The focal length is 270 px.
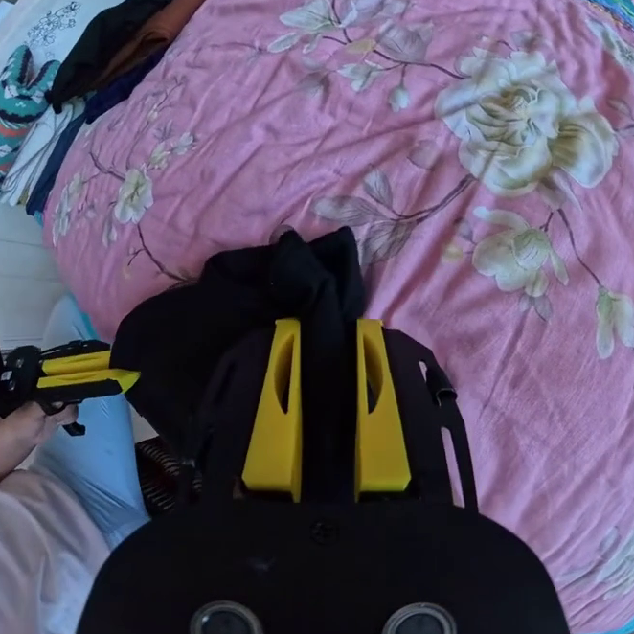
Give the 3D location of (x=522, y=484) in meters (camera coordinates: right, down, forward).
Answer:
(0.160, 0.130, 0.148)

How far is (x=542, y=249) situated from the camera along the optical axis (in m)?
0.152

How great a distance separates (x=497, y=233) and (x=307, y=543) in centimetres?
21.1

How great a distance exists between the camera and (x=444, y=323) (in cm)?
17.6

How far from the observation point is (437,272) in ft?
0.591

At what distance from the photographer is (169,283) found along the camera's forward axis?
0.269m

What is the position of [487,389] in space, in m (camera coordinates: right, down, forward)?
(0.120, 0.051, 0.163)

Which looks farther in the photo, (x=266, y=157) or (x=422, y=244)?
(x=266, y=157)

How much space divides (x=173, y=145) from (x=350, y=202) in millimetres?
250

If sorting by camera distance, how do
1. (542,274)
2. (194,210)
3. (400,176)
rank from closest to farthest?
(542,274) → (400,176) → (194,210)

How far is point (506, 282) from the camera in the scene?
162 millimetres

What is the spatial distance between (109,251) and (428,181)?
1.335ft

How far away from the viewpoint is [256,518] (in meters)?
0.046

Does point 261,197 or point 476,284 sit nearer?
point 476,284

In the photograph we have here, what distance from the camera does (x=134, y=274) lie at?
0.961 ft

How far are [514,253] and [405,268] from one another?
0.084m

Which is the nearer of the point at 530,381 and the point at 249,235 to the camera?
the point at 530,381

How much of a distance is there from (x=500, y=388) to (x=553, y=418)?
5.2cm

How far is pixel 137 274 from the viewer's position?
291 mm

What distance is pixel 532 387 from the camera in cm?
15.0

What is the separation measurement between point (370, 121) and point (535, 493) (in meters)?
0.351

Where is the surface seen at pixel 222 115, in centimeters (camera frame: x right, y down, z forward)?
(-11.1, -23.3, 25.2)

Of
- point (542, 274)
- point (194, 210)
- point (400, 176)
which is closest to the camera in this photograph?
point (542, 274)
